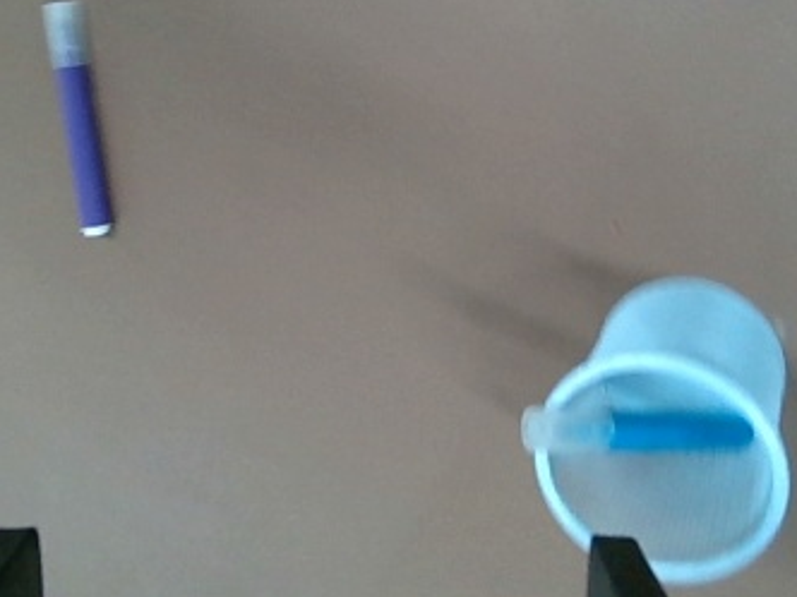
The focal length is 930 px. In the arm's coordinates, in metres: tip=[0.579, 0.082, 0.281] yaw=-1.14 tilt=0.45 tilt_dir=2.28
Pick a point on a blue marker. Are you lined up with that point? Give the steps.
Blue marker: at (61, 17)
Spot straight below the gripper: (625, 213)
Error right in the picture ≈ -0.307 m
Error up in the picture ≈ 0.086 m
Picture right, in the arm's axes = (cos(yaw), sin(yaw)) = (cos(-1.14), sin(-1.14)) = (0.418, -0.909)
Picture up, in the arm's axes = (-sin(yaw), cos(yaw)) = (0.909, 0.418)
Move = error right × picture right + error up × picture up = -0.307 × (0.418, -0.909) + 0.086 × (0.909, 0.418) = (-0.050, 0.315) m
Target = tip + move = (0.579, 0.082) + (-0.050, 0.315) = (0.529, 0.397) m
Length of the move = √((-0.050)² + 0.315²) = 0.319 m
Lined up (within 0.02 m)? 0.319 ≥ 0.02, so no
